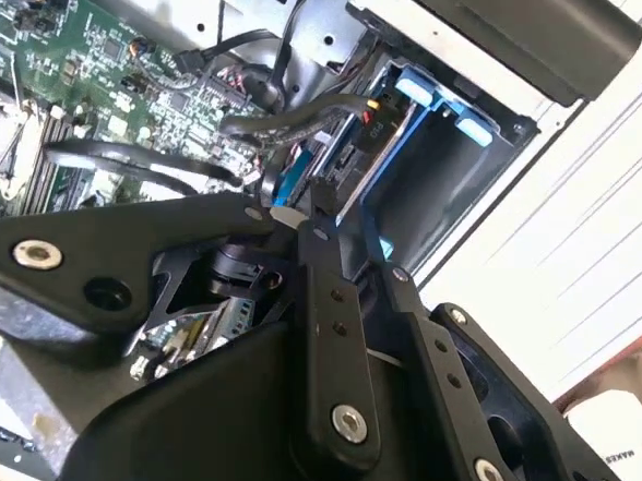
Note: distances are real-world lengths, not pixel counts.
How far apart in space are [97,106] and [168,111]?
0.188 ft

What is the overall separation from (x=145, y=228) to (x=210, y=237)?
0.54 inches

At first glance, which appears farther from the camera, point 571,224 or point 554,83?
point 571,224

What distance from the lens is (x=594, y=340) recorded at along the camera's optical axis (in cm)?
42.1

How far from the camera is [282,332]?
8.5 centimetres

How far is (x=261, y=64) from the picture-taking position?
1.014 feet

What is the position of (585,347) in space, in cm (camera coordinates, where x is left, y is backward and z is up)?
(-26.2, -42.6, -10.6)

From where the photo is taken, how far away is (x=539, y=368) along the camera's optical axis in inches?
17.44

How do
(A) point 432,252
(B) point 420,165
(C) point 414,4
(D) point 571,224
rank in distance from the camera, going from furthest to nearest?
(D) point 571,224
(B) point 420,165
(A) point 432,252
(C) point 414,4

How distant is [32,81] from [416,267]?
32.5 centimetres

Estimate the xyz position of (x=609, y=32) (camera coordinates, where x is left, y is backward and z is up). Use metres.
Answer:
(-0.104, -0.152, 0.075)

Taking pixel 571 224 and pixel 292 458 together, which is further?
pixel 571 224

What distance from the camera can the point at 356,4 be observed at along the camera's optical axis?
0.184m

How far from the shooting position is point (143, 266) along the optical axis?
7.6 centimetres

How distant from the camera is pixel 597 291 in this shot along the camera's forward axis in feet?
1.290

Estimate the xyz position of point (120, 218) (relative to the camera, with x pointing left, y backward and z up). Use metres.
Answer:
(0.039, -0.084, 0.004)

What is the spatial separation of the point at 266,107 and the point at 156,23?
3.97 inches

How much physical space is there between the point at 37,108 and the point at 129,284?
349 mm

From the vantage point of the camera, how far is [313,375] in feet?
0.229

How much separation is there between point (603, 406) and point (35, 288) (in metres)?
0.663

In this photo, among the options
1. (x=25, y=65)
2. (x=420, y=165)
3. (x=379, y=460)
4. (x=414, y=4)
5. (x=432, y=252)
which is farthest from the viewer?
(x=25, y=65)

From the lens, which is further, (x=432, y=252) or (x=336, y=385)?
(x=432, y=252)

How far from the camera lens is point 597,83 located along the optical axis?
0.524ft
